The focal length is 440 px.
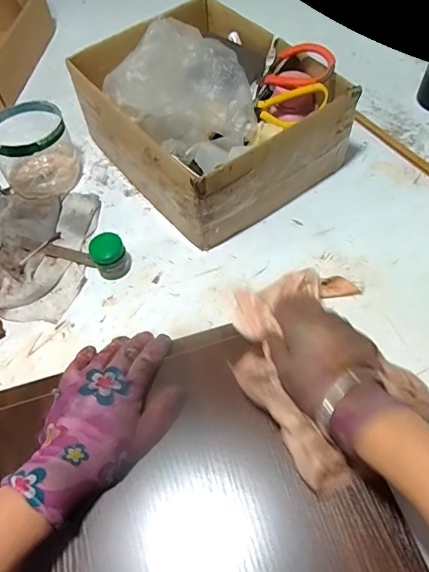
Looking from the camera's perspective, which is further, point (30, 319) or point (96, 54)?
point (96, 54)

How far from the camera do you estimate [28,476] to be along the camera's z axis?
333mm

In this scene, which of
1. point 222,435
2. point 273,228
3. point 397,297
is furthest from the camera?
point 273,228

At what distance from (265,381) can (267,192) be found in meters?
0.245

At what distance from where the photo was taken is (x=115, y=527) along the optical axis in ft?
1.204

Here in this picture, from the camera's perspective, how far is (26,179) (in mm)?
636

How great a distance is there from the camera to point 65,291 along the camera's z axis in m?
0.537

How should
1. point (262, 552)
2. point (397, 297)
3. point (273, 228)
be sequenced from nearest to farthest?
1. point (262, 552)
2. point (397, 297)
3. point (273, 228)

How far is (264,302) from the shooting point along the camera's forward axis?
0.427m

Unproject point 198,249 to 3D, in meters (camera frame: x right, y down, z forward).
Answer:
(-0.021, -0.047, 0.564)

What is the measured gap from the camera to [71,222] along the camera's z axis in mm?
583

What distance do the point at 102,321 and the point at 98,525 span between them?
21.7cm

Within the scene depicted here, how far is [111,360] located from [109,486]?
11.4cm

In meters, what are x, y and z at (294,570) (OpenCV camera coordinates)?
(0.061, 0.217, 0.343)

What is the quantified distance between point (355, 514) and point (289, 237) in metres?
0.318

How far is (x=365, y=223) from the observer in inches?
22.61

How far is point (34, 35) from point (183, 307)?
2.080ft

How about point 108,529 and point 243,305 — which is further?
point 243,305

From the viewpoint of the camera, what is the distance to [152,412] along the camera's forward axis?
393 mm

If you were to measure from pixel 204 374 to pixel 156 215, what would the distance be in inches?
10.14

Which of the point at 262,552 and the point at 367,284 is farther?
the point at 367,284

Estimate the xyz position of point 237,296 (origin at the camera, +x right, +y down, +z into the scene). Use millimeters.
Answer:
(22, 10, 431)

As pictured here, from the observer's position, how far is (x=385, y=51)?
78.0 centimetres
